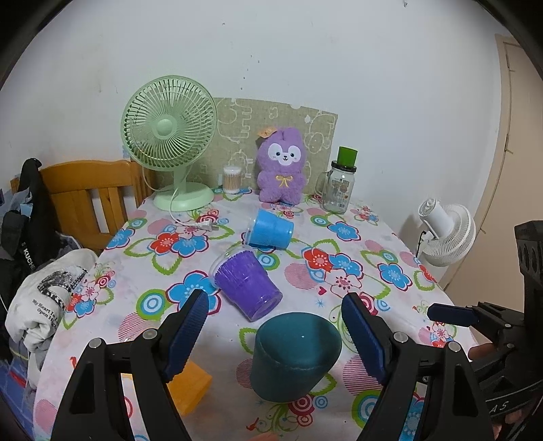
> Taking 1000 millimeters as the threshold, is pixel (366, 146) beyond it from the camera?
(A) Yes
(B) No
B
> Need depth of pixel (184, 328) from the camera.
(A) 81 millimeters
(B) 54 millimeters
A
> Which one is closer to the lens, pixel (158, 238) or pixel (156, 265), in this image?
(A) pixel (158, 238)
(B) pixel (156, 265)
B
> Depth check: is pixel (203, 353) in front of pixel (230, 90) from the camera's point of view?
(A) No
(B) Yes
B
